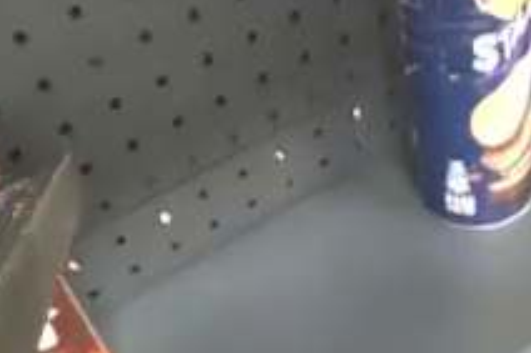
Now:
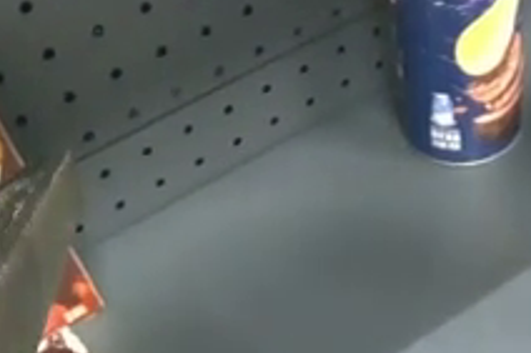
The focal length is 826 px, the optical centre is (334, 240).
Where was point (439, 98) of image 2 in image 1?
[454, 165]
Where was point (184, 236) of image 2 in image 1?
[199, 301]
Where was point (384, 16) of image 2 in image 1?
[398, 79]
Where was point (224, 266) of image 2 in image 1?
[239, 333]
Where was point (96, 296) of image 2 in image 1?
out of view
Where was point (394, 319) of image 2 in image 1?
out of view
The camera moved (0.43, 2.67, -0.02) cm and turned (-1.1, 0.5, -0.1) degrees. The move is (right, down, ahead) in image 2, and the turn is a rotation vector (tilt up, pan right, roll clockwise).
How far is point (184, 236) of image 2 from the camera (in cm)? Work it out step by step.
In image 1: (199, 301)
Lens distortion: small
Without the rotation = (199, 301) rotated by (1.1, -0.5, 0.1) degrees = (192, 285)
Parallax in y = 285 - 236 = 49 px
Pixels from centre = 285 - 240 = 45 px
Depth = (focal length · move down - pixels from centre · move ahead) / parallax = (826 · 2.67 - 45 · (-0.02)) / 49 = (2205.42 - (-0.9)) / 49 = 2206.32 / 49 = 45.0 cm
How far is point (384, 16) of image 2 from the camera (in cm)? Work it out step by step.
In image 1: (398, 79)
Lens distortion: small
Without the rotation = (398, 79) rotated by (1.1, -0.5, 0.1) degrees = (391, 63)
Parallax in y = 63 - 16 = 47 px
Pixels from centre = 63 - 240 = -177 px
Depth = (focal length · move down - pixels from centre · move ahead) / parallax = (826 · 2.67 - (-177) · (-0.02)) / 47 = (2205.42 - 3.54) / 47 = 2201.88 / 47 = 46.8 cm
